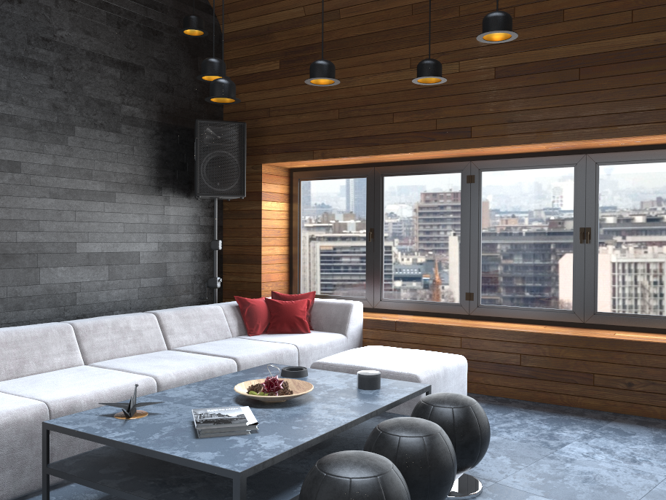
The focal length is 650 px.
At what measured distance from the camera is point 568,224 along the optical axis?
521 cm

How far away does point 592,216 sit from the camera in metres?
5.09

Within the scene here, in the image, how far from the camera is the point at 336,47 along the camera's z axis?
5.82m

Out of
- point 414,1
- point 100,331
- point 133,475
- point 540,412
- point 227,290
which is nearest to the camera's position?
point 133,475

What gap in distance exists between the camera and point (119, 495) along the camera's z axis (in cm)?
254

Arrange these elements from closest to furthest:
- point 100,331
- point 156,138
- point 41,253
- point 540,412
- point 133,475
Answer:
1. point 133,475
2. point 100,331
3. point 540,412
4. point 41,253
5. point 156,138

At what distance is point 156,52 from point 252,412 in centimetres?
398

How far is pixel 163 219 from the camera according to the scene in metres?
5.90

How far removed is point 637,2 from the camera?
4484 mm

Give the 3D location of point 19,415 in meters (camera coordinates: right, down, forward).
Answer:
(-1.45, 0.76, 3.00)

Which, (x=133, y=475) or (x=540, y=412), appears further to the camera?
(x=540, y=412)

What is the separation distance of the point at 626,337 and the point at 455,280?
1.54 meters

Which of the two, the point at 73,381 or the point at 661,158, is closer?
the point at 73,381

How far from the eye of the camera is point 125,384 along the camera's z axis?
3533mm

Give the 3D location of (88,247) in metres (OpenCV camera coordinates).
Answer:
(-1.98, -0.02, 5.24)

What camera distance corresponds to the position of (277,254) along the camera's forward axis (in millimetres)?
6523

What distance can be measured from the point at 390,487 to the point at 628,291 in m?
3.53

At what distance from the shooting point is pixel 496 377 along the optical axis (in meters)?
5.06

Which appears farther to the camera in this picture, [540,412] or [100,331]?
[540,412]

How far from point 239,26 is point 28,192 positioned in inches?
108

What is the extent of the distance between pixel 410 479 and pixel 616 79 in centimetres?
338

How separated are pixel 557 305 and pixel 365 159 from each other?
210cm

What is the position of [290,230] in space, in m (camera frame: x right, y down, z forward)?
(-0.44, -0.20, 6.69)
